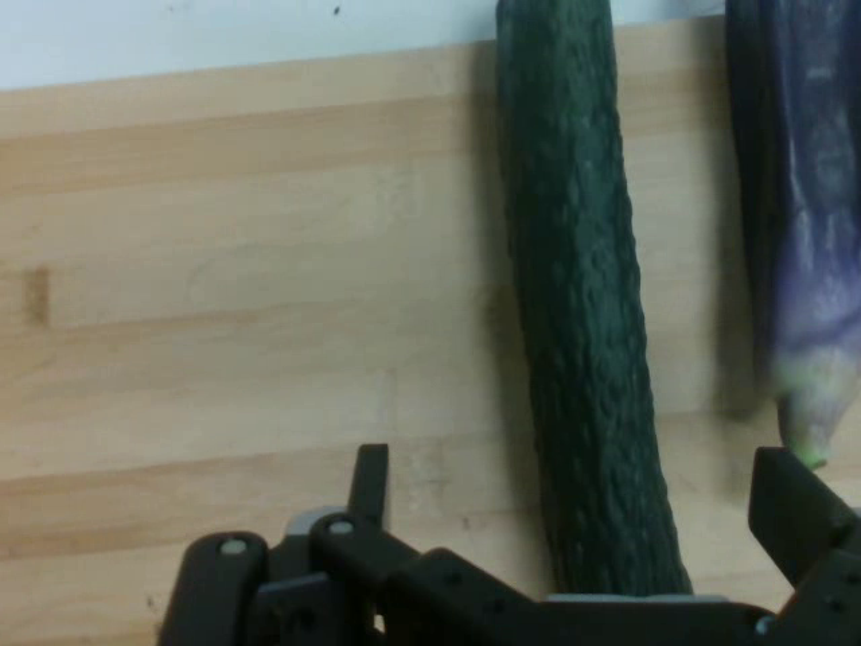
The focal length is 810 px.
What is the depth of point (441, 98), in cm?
28.1
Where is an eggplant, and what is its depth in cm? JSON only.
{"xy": [794, 50], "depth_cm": 23.9}
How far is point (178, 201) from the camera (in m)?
0.277
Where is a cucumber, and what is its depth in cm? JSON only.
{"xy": [606, 505], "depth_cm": 22.4}
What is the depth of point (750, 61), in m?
0.250
